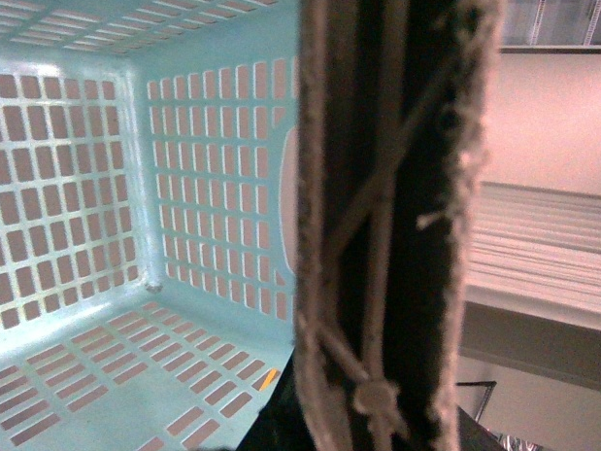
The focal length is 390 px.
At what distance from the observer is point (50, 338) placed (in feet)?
0.980

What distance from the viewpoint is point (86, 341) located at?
0.302 meters

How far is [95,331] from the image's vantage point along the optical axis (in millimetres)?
312

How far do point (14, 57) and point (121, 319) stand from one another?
20.6 centimetres

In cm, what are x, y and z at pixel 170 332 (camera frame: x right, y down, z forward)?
(-10.6, 8.7, 31.3)

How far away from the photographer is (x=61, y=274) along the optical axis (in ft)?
0.985

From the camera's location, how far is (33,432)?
230mm

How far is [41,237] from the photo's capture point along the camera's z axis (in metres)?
0.285

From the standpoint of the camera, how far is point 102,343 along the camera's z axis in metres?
0.300

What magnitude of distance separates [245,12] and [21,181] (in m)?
0.191

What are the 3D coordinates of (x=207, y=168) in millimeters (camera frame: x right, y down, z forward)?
(-71, -43, 297)

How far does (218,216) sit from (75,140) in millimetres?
119

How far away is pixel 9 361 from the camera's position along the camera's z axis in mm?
278

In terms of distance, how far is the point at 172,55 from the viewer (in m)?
0.279

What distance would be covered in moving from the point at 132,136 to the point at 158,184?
0.143ft

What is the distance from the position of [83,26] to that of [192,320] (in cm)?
22.4

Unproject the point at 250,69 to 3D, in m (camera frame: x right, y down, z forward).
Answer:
(-0.032, -0.100, 0.249)

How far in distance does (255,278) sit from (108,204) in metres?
0.138

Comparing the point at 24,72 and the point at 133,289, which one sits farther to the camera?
the point at 133,289

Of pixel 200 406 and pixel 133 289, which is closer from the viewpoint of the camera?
pixel 200 406
